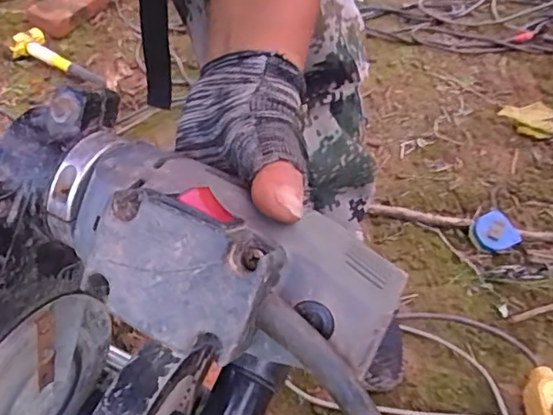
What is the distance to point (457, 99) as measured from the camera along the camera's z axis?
1.402 m

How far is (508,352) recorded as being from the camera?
0.903m

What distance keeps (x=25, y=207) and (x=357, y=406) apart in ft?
0.682

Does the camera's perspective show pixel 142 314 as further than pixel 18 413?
No

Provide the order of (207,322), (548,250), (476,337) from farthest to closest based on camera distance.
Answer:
1. (548,250)
2. (476,337)
3. (207,322)

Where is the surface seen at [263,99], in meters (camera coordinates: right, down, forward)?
(-0.010, -0.058, 0.316)

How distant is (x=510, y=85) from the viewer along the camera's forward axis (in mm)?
1443

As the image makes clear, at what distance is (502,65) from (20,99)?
3.798 ft

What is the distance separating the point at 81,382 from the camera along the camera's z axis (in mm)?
442

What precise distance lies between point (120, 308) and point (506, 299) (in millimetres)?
869

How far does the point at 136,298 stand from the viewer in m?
0.230

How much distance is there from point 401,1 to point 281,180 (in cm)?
159.7

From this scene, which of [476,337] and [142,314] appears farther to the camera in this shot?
[476,337]

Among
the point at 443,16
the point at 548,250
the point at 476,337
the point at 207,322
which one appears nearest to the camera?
the point at 207,322

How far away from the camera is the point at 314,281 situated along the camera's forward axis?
249mm

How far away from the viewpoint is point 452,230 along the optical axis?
109.3cm

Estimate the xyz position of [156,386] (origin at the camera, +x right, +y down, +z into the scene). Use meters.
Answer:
(-0.092, 0.136, 0.417)

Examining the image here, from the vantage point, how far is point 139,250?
0.753ft

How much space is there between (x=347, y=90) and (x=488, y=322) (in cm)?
52.3

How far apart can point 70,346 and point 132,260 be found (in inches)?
8.43

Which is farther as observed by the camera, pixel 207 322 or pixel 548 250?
pixel 548 250

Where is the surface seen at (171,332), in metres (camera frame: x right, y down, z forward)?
(-0.044, 0.051, 0.226)

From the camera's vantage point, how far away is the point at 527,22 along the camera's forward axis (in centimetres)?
162.9
